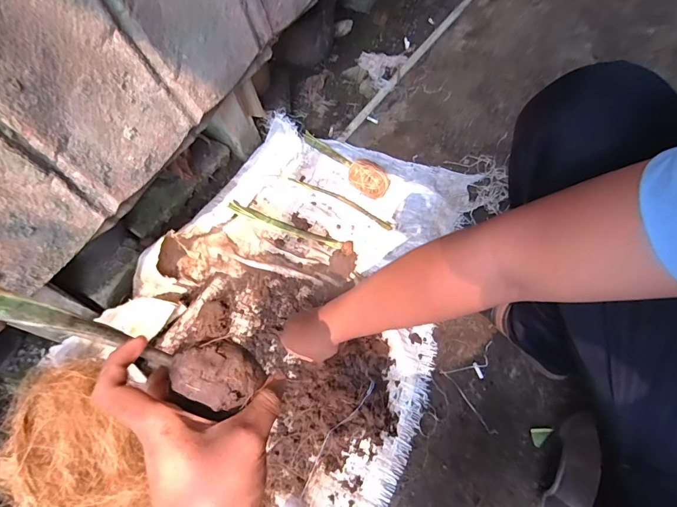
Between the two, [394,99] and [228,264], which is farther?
[394,99]

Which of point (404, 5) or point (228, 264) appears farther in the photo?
point (404, 5)

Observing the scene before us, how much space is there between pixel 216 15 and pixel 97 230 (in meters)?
0.386

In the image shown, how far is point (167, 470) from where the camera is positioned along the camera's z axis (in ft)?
0.793

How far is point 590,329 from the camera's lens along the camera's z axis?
14.42 inches

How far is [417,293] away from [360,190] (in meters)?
0.511

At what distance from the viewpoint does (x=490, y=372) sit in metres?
0.675

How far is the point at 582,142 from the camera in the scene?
36.5 cm

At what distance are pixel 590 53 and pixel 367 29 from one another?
61.3cm

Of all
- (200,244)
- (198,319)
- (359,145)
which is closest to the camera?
(198,319)

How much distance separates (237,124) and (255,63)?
0.482 ft

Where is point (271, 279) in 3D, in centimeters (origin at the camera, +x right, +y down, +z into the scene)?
(-13.7, 5.3, 80.5)

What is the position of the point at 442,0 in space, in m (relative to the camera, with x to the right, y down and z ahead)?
(0.319, -0.768, 1.152)

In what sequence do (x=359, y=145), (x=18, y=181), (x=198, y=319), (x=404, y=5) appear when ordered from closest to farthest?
1. (x=18, y=181)
2. (x=198, y=319)
3. (x=359, y=145)
4. (x=404, y=5)

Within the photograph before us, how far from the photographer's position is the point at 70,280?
770 millimetres

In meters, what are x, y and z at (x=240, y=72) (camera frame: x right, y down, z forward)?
(-0.173, -0.323, 0.695)

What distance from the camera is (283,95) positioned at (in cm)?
97.0

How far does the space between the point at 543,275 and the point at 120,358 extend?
1.077 ft

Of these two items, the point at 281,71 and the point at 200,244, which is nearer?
the point at 200,244

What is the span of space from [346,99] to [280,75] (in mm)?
181

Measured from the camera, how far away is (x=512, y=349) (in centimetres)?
68.6

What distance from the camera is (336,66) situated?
1.057 metres

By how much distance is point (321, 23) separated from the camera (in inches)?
37.62
